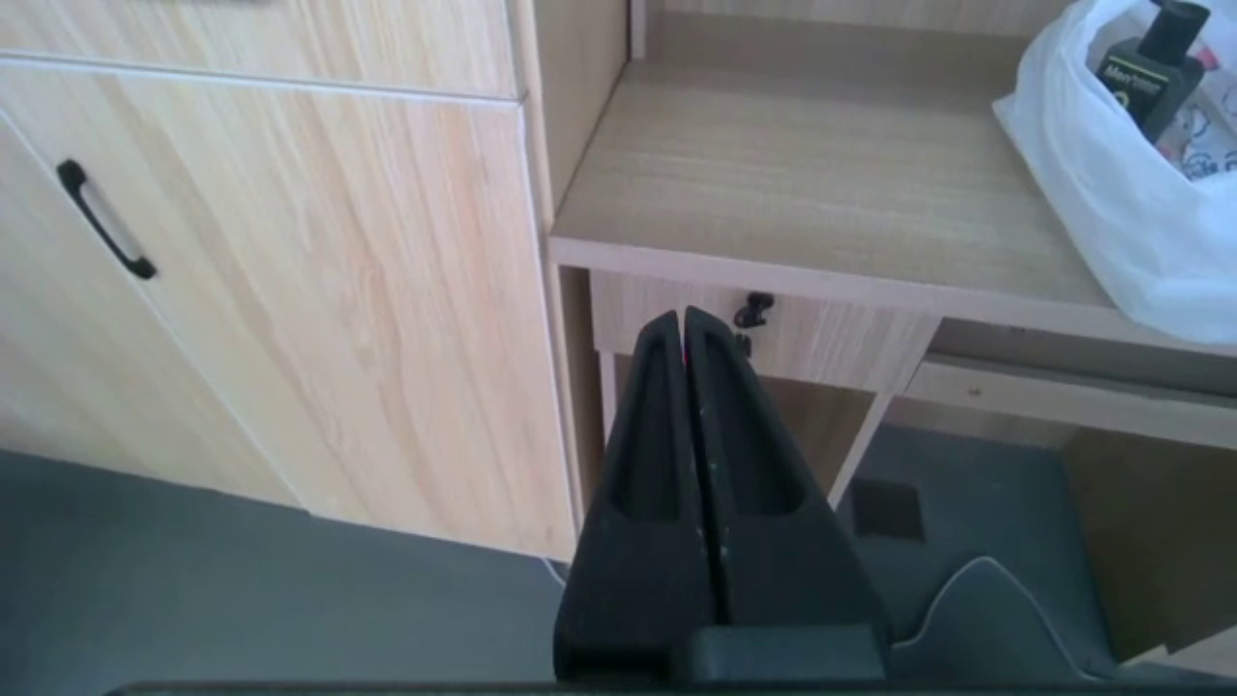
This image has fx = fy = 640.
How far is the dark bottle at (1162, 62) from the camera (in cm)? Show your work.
True span ≈ 6.1 cm
Edge pixels: (1131, 39), (1195, 87)
Span in the image = √((1195 − 1131)² + (87 − 39)²) = 80 px
Distance = focal length × true span ÷ span in the image = 640 × 6.1 ÷ 80 = 48.8 cm
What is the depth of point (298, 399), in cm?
73.5
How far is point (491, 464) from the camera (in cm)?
77.5
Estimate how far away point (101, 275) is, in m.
0.635
